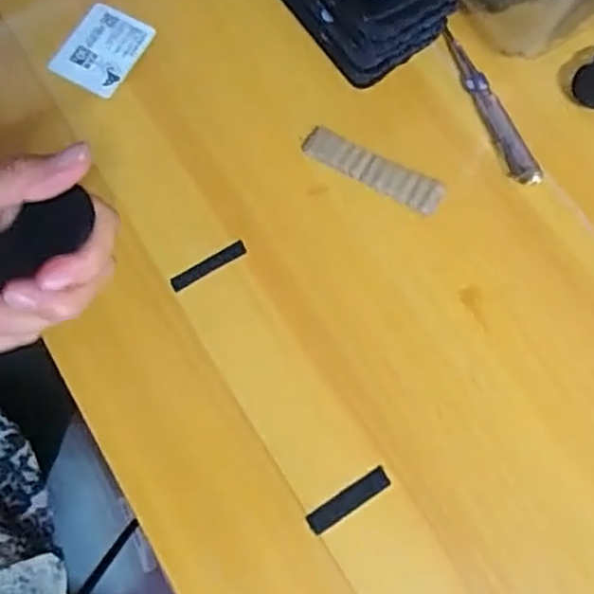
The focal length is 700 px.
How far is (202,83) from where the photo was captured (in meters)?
0.433

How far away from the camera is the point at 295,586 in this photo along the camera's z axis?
1.225 ft

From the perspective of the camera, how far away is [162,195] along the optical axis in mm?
414

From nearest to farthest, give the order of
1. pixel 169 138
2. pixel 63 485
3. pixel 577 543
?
pixel 577 543
pixel 169 138
pixel 63 485

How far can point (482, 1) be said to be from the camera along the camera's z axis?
0.409 metres

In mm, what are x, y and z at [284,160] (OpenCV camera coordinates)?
(-8, -85, 422)

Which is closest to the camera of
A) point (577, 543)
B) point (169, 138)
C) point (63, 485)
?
point (577, 543)

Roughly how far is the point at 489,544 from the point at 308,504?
3.61 inches

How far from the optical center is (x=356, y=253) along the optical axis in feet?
1.348

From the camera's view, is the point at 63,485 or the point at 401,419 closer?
the point at 401,419

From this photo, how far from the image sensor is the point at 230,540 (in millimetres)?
379

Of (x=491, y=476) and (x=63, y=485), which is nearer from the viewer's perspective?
(x=491, y=476)

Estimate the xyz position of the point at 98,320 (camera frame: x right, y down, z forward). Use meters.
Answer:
(-0.114, 0.012, 0.399)

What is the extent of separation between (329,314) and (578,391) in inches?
5.48

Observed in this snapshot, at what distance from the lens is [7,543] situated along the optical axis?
14.57 inches

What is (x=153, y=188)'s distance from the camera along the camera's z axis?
415 mm

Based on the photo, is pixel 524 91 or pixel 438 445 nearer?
pixel 438 445

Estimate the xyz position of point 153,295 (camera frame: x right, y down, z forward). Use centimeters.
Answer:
(-8.3, -0.3, 40.2)

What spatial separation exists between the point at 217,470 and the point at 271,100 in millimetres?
220

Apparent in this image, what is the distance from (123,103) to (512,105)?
0.796 ft

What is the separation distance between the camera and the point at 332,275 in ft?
1.340

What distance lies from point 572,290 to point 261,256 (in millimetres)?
176
